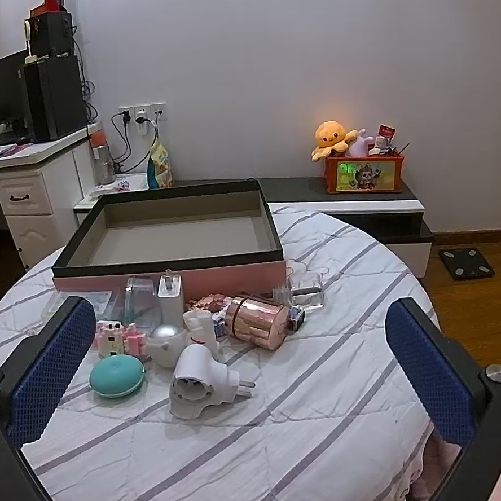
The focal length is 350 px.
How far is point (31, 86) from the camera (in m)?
1.24
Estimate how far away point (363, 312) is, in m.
0.35
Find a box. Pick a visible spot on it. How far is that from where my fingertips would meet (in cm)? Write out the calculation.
Where the fingertips would meet: at (240, 299), depth: about 12.9 cm
Box: at (346, 173), depth: about 136.5 cm
Ahead = object depth - fingertip depth = 136.5 - 12.9 = 123.6 cm
Right of the fingertips: about 44.1 cm
Down from the fingertips: about -15.7 cm
Straight-line distance = sqrt(ahead^2 + right^2 + down^2) = sqrt(123.6^2 + 44.1^2 + (-15.7)^2) = 132.2 cm
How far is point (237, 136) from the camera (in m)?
1.58
